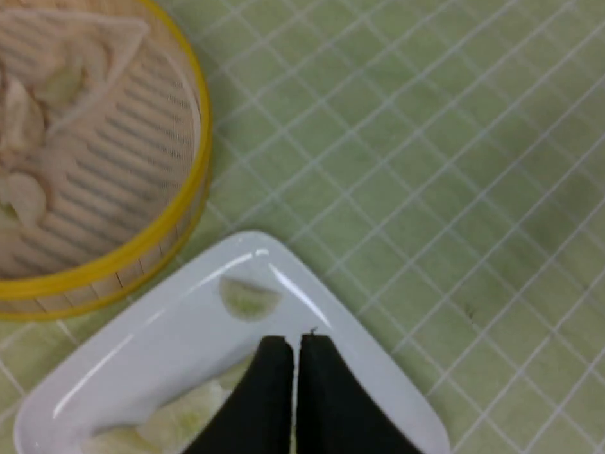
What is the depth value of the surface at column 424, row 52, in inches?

22.7 in

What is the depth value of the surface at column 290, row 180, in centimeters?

49.4 cm

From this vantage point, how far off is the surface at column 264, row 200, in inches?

19.0 in

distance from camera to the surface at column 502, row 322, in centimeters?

47.6 cm

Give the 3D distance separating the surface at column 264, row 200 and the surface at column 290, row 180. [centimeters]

3.0 cm

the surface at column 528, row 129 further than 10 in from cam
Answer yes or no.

yes

